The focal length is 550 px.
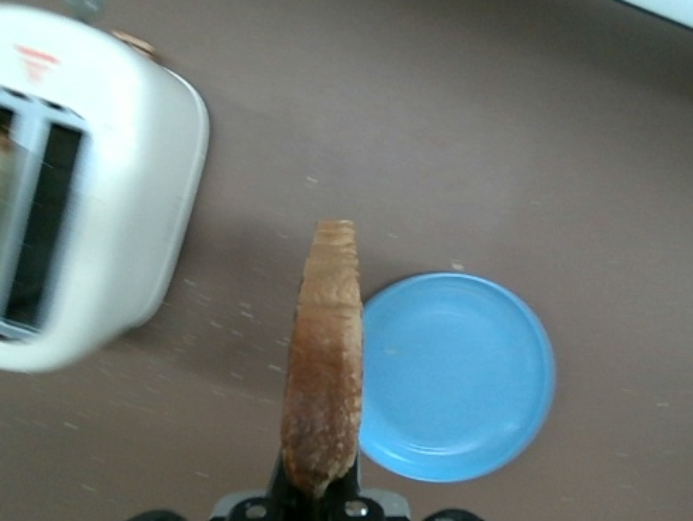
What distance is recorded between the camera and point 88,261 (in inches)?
13.17

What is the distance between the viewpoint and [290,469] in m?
0.13

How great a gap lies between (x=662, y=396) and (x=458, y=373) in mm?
211

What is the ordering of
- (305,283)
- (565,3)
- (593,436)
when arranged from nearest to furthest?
1. (305,283)
2. (565,3)
3. (593,436)

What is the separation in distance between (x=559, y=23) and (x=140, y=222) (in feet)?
1.29

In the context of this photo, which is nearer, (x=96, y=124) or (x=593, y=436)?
(x=96, y=124)

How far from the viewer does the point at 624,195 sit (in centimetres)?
50.6

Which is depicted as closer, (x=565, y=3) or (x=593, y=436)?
(x=565, y=3)

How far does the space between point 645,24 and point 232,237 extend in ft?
1.38

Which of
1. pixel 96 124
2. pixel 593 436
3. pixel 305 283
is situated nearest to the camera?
pixel 305 283

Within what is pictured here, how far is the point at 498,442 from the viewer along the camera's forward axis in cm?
51.7

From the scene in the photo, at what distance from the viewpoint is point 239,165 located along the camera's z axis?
490 millimetres

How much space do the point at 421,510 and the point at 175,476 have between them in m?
0.24

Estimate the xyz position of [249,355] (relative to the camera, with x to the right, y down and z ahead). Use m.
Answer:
(-0.091, 0.089, 0.514)

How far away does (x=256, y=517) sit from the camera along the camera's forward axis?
115mm

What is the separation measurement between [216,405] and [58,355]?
0.20 metres

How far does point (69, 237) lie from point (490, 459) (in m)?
0.41

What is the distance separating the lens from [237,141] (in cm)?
48.7

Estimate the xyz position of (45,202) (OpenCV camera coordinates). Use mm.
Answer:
(-188, -36, 343)

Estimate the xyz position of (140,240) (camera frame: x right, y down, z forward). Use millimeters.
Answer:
(-143, -14, 379)

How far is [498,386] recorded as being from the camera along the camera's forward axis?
516mm

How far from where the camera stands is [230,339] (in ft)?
1.68
